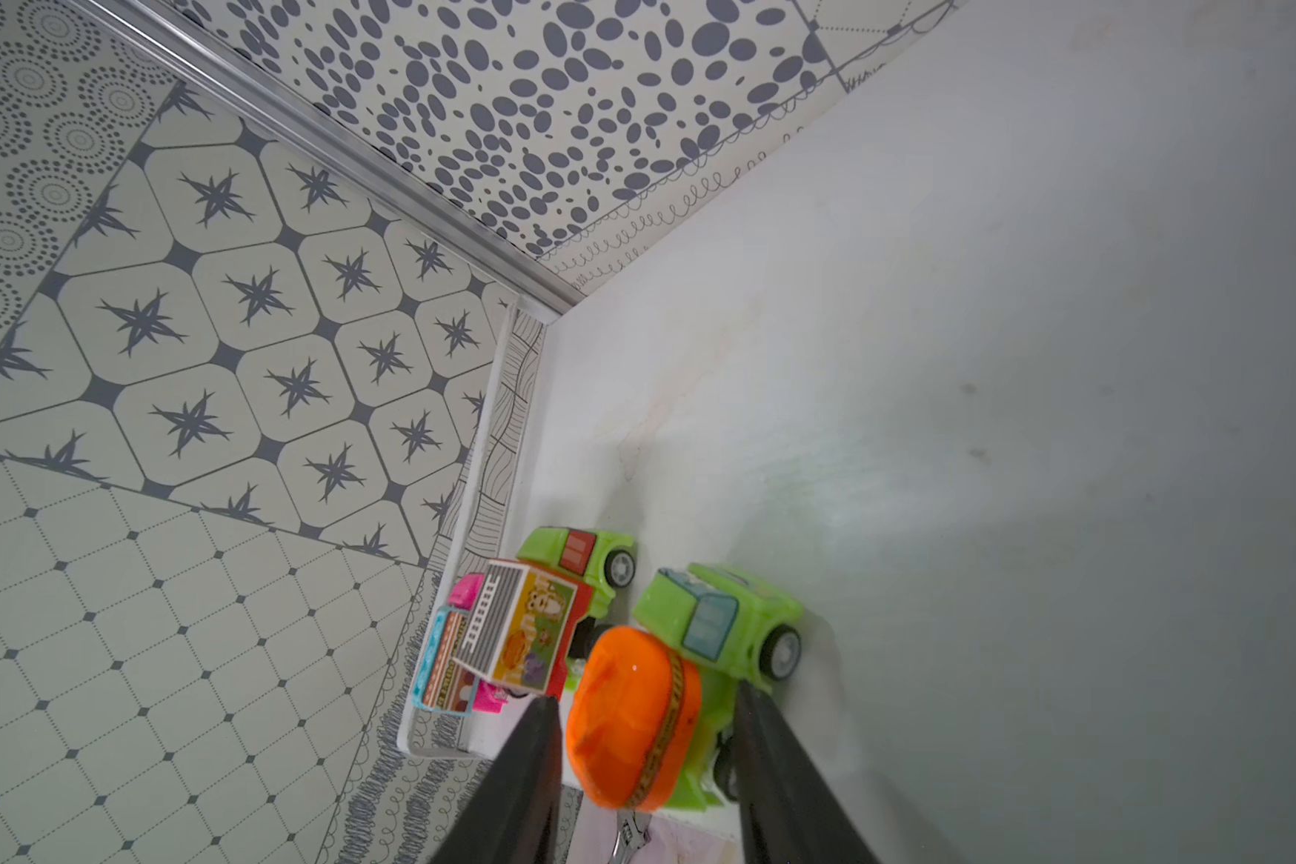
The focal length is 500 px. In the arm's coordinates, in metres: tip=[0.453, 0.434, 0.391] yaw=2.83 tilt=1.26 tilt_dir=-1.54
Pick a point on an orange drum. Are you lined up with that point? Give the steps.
Orange drum: at (636, 708)
Where the gripper would land if lowered straight down: (644, 718)
Offset right in the image ≈ -0.002 m
Offset up in the image ≈ 0.002 m
Image right, in the arm's axes = (cos(yaw), sin(yaw)) = (cos(2.83), sin(2.83)) = (-0.952, 0.307)
Image up, in the arm's axes = (-sin(yaw), cos(yaw)) = (-0.307, -0.952)
Move = offset right · image right + offset up · image up = -0.002 · (-0.952, 0.307) + 0.002 · (-0.307, -0.952) = (0.001, -0.003) m
Target = tip + move = (0.453, 0.434) + (0.001, -0.003) = (0.454, 0.431) m
Length of the move = √(0.001² + (-0.003)²) = 0.003 m
Lined up (within 0.02 m)? 0.003 < 0.02, so yes
